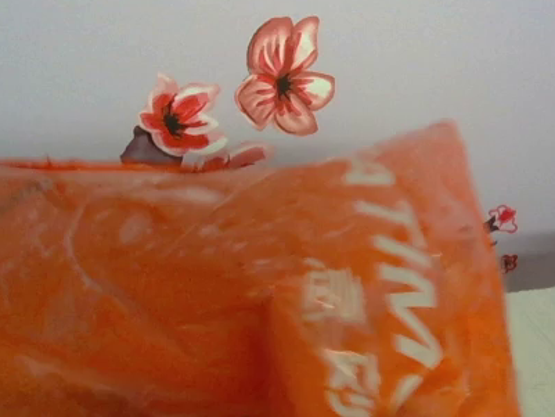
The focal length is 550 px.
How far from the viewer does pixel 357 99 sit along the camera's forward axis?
0.334 m

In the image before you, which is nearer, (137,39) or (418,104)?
(137,39)

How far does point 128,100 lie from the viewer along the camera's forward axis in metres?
0.307

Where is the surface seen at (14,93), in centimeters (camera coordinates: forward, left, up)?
(29.4, 13.3, 5.8)

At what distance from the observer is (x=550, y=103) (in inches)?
14.30

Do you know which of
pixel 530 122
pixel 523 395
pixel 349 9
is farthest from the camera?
pixel 530 122

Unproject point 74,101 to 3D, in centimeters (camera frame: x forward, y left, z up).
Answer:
(30.2, 10.7, 5.6)

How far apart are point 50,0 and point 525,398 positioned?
0.922 feet

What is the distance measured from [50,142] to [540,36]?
0.986ft

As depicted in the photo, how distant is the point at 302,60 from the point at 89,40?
11.2 cm

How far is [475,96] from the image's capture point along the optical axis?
34.9 cm

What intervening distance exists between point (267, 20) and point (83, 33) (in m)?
0.094

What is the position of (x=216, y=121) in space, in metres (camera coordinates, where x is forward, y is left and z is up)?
(0.323, 0.034, 0.050)

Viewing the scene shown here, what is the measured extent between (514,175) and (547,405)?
0.727 ft

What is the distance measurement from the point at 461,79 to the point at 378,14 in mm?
72

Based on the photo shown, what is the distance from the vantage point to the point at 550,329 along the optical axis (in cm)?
24.2

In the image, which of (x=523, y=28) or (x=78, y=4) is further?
(x=523, y=28)

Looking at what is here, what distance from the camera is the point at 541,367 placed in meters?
0.220

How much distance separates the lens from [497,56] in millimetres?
339

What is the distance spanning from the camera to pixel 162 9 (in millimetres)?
289

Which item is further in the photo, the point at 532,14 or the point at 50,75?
the point at 532,14

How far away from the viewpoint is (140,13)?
288mm

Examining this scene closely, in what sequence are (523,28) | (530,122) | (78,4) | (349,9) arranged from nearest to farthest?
(78,4)
(349,9)
(523,28)
(530,122)
